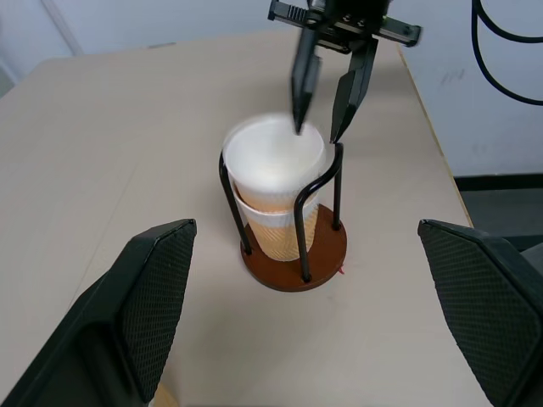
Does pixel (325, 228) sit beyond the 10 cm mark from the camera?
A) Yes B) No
A)
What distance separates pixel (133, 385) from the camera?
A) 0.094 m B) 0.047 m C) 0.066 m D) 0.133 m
C)
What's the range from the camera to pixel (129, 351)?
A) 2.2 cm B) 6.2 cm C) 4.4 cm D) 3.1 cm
B)
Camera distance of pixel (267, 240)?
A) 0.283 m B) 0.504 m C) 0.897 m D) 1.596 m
A)
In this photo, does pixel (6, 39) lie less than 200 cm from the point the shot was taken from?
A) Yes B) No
A)
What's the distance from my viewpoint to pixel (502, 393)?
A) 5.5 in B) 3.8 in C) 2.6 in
C)
